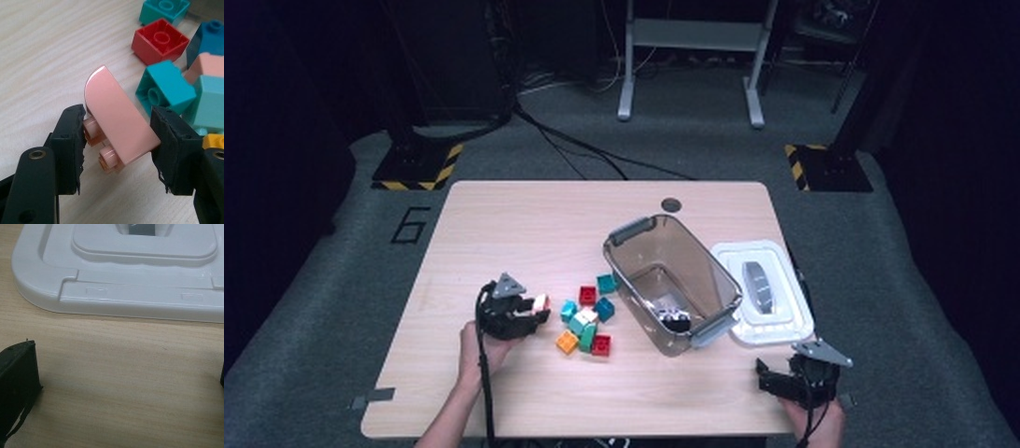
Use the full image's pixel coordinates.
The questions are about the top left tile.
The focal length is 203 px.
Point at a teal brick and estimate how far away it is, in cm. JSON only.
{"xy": [164, 88], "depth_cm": 12.5}
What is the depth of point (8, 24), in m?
0.187
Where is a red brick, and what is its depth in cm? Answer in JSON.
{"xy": [160, 42], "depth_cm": 15.8}
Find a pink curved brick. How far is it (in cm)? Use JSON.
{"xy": [115, 116], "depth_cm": 9.2}
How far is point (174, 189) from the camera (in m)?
0.078
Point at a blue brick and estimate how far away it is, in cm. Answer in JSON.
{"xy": [215, 42], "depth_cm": 15.5}
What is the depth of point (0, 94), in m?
0.152
